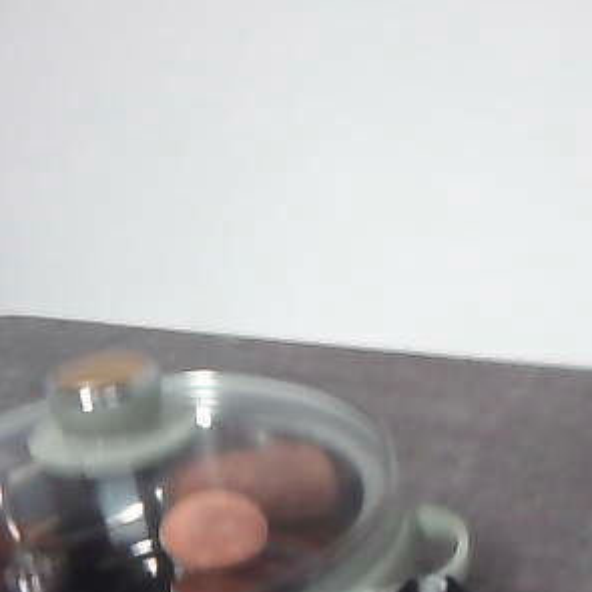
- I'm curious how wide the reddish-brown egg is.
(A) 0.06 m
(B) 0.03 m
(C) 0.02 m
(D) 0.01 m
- (A)
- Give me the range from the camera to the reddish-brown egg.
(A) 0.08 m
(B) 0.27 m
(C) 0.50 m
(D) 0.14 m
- (C)
